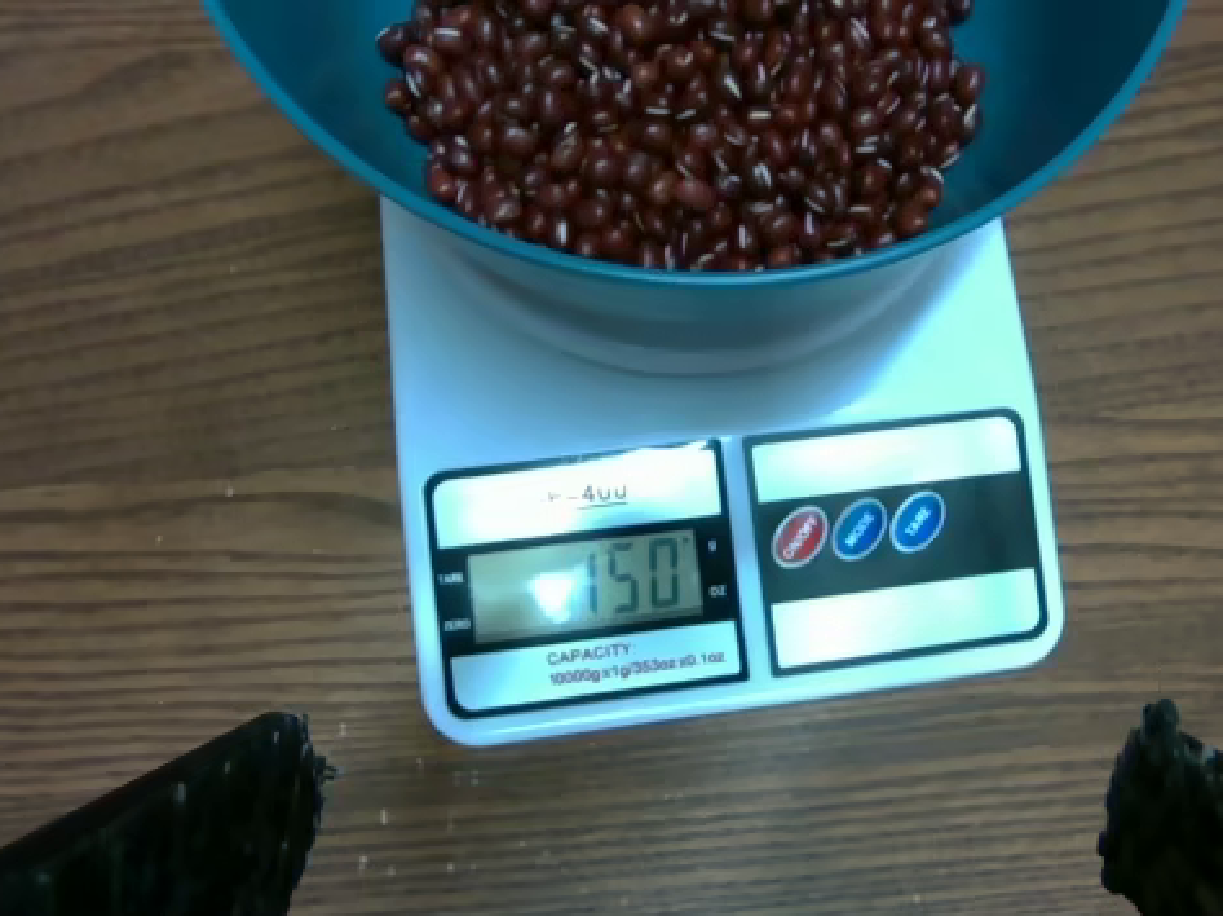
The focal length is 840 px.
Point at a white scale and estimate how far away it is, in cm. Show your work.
Location: (730, 542)
Edges: (402, 477), (1037, 413)
Apparent span = sqrt((1037 - 402)^2 + (477 - 413)^2) = 638 px
Real span ≈ 15.1 cm
Depth = focal length * real span / apparent span = 840 * 15.1 / 638 = 19.9 cm
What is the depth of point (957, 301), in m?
0.207
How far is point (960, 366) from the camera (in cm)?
20.5
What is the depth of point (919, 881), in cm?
20.4
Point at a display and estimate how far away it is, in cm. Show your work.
Location: (590, 583)
Edges: (473, 600), (696, 569)
Apparent span = sqrt((696 - 473)^2 + (600 - 569)^2) = 225 px
Real span ≈ 5.1 cm
Depth = focal length * real span / apparent span = 840 * 5.1 / 225 = 19.0 cm
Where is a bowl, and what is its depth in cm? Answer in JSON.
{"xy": [1069, 53], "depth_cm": 15.7}
